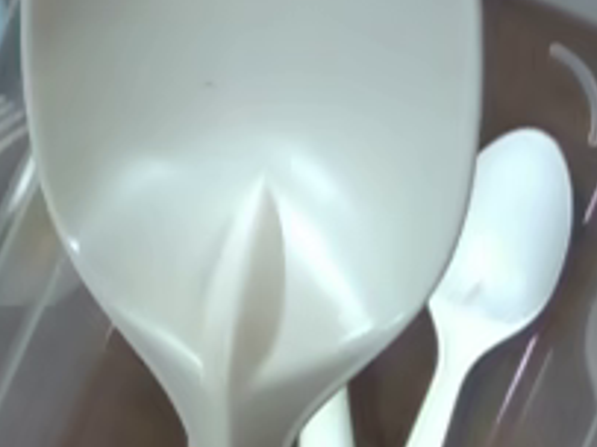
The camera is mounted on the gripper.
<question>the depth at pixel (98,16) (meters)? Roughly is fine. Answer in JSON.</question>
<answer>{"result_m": 0.11}</answer>
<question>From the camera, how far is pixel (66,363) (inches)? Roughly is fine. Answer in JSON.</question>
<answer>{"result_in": 11}</answer>
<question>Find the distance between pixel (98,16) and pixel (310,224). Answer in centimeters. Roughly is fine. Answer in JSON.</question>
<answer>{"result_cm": 4}</answer>
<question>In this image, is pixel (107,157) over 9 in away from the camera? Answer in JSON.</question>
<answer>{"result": false}</answer>
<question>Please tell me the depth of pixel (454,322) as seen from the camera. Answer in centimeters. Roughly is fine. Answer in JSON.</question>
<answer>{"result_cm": 28}</answer>
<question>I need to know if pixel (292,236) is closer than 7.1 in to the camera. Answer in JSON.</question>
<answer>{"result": true}</answer>
